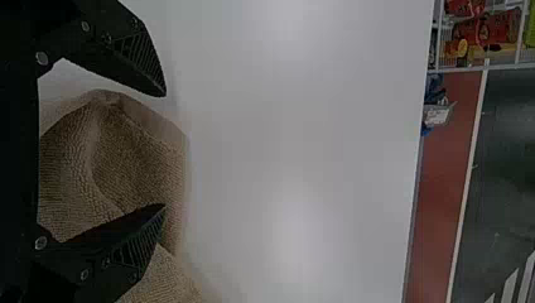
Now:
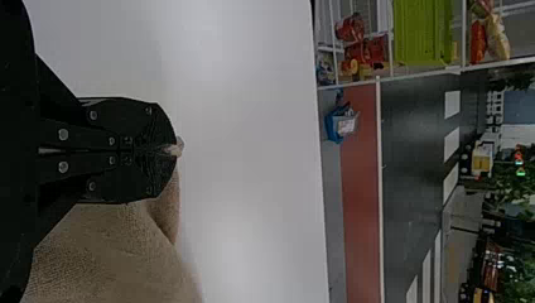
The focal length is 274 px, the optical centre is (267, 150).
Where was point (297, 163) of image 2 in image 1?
[390, 170]
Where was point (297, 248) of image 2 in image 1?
[375, 263]
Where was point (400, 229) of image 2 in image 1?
[483, 238]
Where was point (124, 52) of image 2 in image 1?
[219, 39]
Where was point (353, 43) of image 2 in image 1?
[467, 19]
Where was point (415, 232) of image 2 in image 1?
[502, 246]
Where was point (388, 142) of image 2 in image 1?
[485, 138]
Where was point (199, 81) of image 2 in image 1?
[296, 72]
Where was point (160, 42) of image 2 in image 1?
[259, 26]
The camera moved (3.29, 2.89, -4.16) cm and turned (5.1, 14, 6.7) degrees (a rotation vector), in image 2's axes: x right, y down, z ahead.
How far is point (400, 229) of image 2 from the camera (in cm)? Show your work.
Same point in image 1: (483, 238)
Lens distortion: small
Corrected for the turn = (483, 238) rotated by (-5.1, -14, -6.7) degrees = (403, 231)
Disparity in x = 403 − 400 = 3 px, too small to triangulate
Depth by eye ≈ 363.5 cm
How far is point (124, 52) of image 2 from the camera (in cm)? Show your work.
Same point in image 1: (219, 39)
Lens distortion: small
Corrected for the turn = (219, 39) rotated by (-5.1, -14, -6.7) degrees = (136, 69)
Disparity in y = 69 − 52 = 17 px
Pixels from centre = 69 − 150 = -81 px
Depth = (focal length × move down − pixels from centre × move ahead) ÷ disparity = (274 × 2.89 − (-81) × (-4.16)) ÷ 17 = (791.86 − 336.96) ÷ 17 = 454.9 ÷ 17 = 26.8 cm
